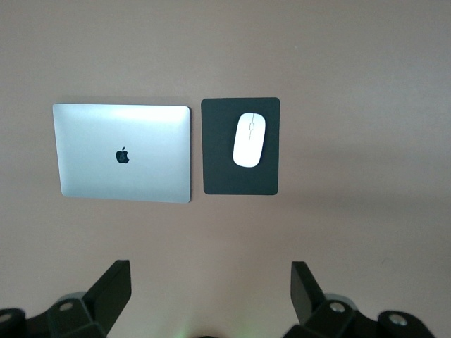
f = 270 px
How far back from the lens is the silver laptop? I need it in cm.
59.8
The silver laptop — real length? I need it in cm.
30.3
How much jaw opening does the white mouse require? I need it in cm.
5.6
